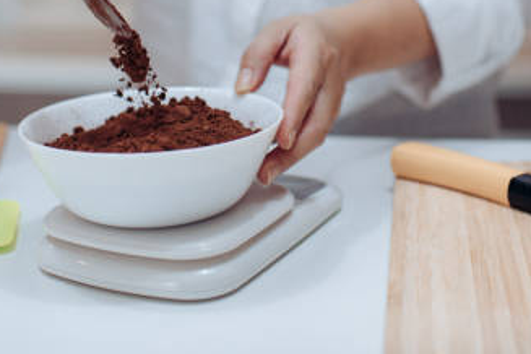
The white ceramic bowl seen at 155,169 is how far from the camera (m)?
0.815 m

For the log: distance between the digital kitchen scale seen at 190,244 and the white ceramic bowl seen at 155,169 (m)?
0.059 m

